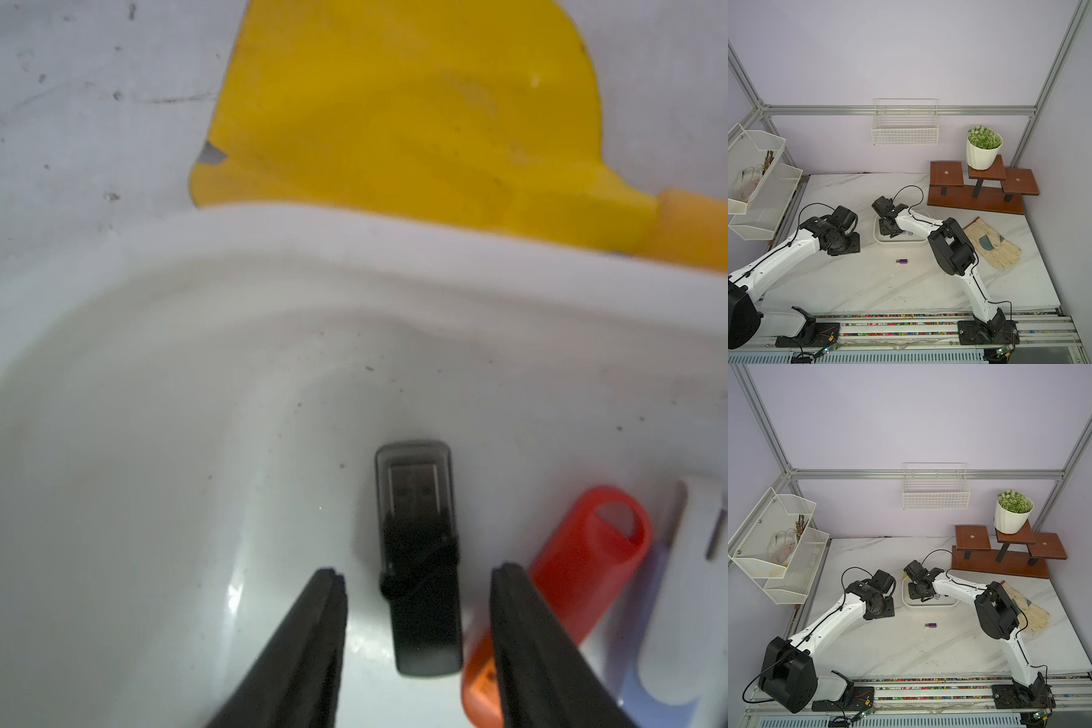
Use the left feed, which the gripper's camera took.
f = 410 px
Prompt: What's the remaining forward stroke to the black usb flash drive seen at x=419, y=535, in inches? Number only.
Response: 0.3

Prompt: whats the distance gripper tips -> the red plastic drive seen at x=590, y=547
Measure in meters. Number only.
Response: 0.041

